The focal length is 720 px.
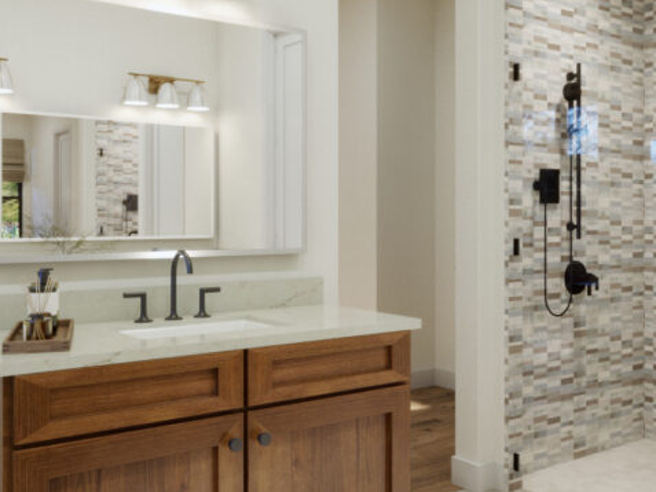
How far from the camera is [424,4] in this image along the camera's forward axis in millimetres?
5209

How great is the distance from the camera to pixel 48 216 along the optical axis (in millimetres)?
2359

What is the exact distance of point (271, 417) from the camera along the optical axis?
2.15 m

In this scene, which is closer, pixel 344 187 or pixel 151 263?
pixel 151 263

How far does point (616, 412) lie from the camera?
152 inches

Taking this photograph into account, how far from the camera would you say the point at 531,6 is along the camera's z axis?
11.2 feet

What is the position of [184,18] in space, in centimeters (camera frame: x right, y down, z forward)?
(-51, -82, 261)

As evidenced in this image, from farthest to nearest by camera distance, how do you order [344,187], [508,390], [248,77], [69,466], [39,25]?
[344,187]
[508,390]
[248,77]
[39,25]
[69,466]

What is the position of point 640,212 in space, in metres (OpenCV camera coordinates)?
(1.75, -0.19, 3.98)

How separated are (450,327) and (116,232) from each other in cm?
321

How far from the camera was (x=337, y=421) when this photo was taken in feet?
7.51

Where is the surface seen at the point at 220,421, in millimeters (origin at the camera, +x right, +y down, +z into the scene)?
(-305, 500, 2056)

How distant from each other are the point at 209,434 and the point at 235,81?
135cm

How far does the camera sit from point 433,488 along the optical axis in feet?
11.0

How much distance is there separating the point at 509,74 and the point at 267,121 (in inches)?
48.8

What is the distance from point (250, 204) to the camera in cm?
277

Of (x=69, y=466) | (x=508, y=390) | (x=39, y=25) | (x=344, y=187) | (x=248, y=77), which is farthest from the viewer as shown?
(x=344, y=187)

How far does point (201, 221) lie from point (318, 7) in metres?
1.02

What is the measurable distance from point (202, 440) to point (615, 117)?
2.90 meters

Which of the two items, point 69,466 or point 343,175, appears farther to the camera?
point 343,175

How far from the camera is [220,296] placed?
270 cm

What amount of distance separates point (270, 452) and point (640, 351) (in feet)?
8.79

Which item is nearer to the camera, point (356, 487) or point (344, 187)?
point (356, 487)
